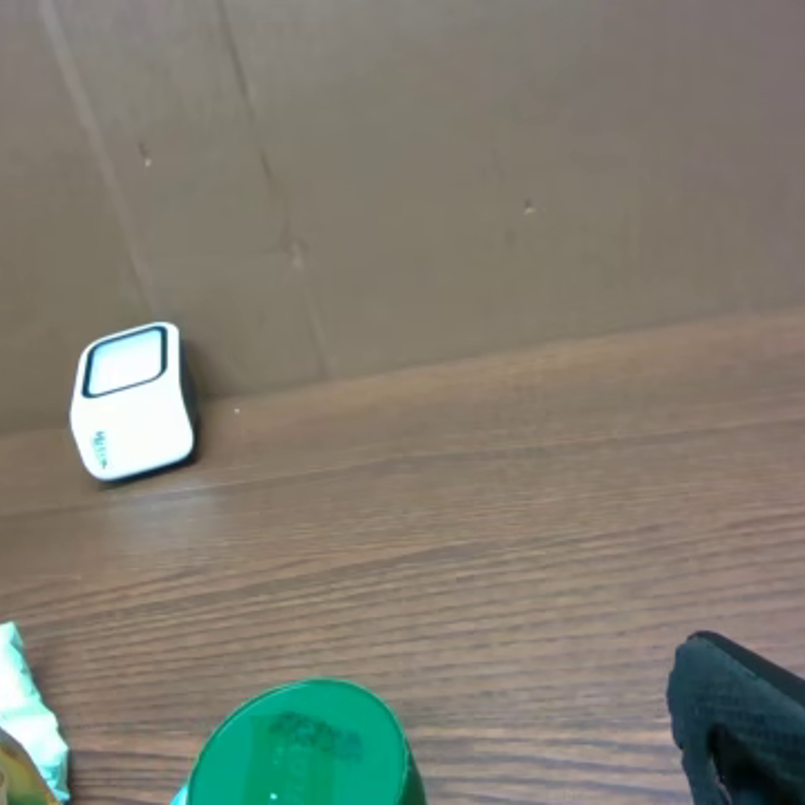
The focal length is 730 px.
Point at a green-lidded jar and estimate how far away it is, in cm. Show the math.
Pixel: (309, 747)
Edge pixels: (206, 742), (408, 742)
Size in pixels = 408 - 206 = 202 px
Physical size ~ 6.2 cm
Distance = focal length * physical size / size in pixels = 730 * 6.2 / 202 = 22.4 cm
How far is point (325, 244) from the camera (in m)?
0.607
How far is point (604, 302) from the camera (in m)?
0.585
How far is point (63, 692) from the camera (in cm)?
37.9
